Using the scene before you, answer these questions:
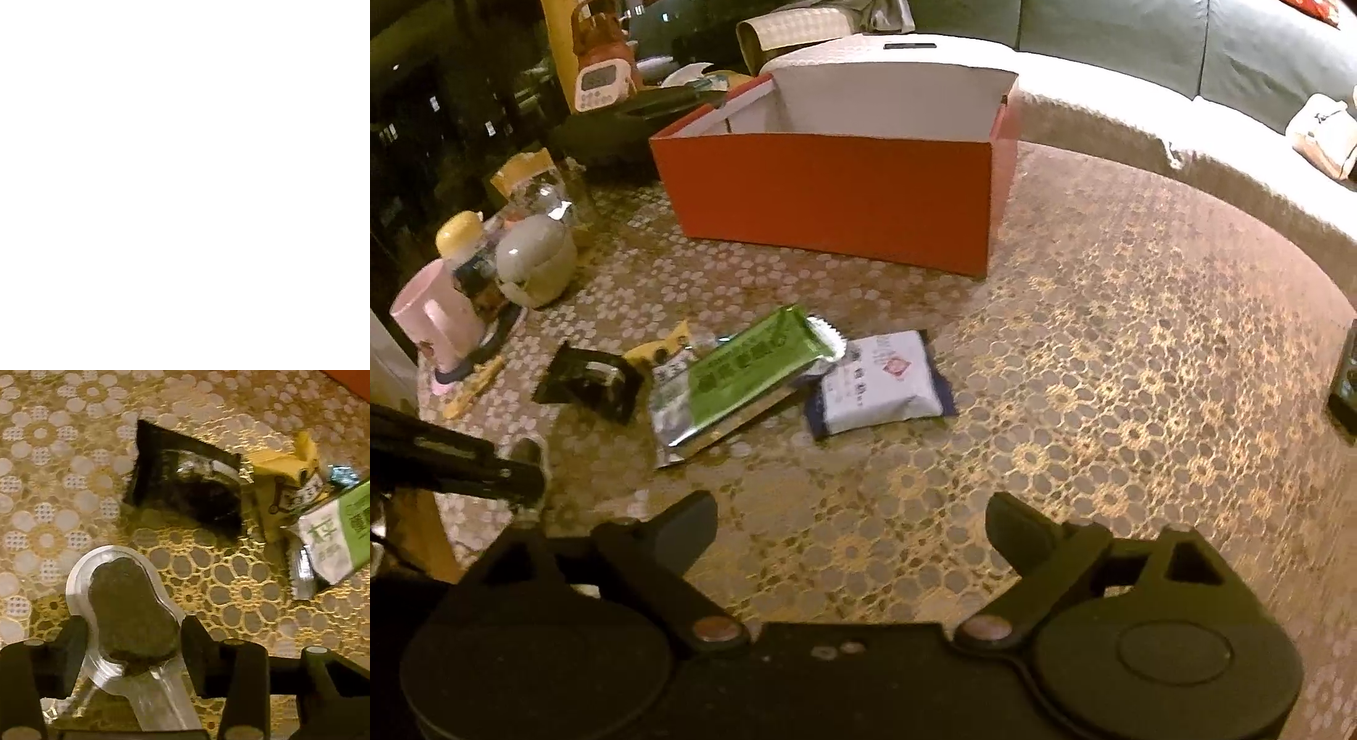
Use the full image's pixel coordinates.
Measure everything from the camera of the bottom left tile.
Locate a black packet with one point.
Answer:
(188,491)

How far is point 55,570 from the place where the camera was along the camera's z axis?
182 mm

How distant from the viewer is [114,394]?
0.23 metres

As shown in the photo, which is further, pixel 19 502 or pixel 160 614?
pixel 19 502

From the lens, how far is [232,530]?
21.3cm

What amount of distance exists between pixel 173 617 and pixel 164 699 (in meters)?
0.04

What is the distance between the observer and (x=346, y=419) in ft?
0.95

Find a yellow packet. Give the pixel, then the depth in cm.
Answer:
[284,485], 21.4 cm

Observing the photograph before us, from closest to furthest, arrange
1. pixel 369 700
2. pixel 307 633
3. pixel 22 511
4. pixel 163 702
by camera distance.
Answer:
1. pixel 369 700
2. pixel 163 702
3. pixel 22 511
4. pixel 307 633

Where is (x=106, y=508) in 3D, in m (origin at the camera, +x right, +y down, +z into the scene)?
(-0.042, -0.025, 0.201)

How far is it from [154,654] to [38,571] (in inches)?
2.85

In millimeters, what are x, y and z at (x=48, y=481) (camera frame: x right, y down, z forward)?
(-74, -40, 196)

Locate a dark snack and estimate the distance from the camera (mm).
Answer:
[128,607], 163 mm

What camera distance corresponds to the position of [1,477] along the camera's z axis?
0.617 ft

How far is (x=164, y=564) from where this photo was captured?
0.20 metres

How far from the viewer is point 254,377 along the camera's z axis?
0.27 m

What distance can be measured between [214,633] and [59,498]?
11.0 cm

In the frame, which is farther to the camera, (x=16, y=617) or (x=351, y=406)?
(x=351, y=406)

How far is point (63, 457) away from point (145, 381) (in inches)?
3.29

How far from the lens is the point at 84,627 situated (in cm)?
13.0
